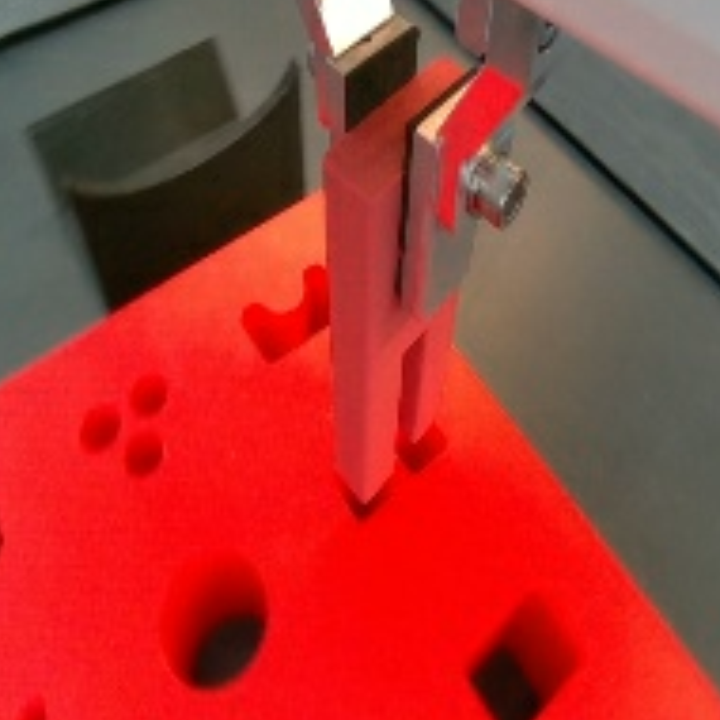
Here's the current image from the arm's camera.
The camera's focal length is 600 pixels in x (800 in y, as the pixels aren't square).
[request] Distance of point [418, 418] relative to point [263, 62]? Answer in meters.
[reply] ~0.295 m
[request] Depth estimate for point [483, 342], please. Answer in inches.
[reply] The camera is 12.3 in from point [483, 342].
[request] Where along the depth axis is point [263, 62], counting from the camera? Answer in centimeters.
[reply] Depth: 41.6 cm.
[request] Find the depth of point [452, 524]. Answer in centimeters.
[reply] The camera is 21.2 cm from point [452, 524].
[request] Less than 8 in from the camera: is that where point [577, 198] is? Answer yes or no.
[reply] no
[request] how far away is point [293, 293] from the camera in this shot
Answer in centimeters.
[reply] 25.9 cm, roughly.
